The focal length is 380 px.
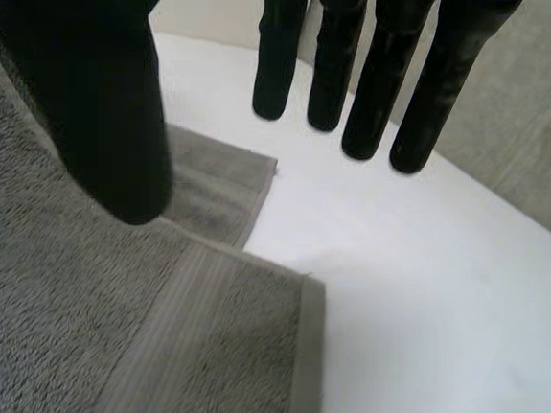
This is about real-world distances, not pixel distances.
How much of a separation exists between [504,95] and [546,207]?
182 mm

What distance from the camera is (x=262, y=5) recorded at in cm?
79.0

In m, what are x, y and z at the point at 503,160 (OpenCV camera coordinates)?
(0.362, -0.073, 0.589)

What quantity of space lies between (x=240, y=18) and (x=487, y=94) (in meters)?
0.51

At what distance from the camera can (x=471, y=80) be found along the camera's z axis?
0.61 meters

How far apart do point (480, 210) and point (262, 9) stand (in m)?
0.60

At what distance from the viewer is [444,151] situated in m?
0.66

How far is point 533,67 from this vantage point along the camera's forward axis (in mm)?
543

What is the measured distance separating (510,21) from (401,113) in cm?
22.2

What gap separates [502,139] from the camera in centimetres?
58.7

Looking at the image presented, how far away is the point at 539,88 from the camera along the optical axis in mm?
539

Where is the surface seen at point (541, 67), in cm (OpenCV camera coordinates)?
(38.7, -20.2, 53.4)

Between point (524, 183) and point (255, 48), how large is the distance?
60.3cm

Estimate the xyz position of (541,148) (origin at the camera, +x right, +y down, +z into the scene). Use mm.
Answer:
(393, -86, 546)

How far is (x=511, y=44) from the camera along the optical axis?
0.56 m

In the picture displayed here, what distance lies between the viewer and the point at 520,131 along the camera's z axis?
565mm

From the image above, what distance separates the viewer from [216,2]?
0.74m
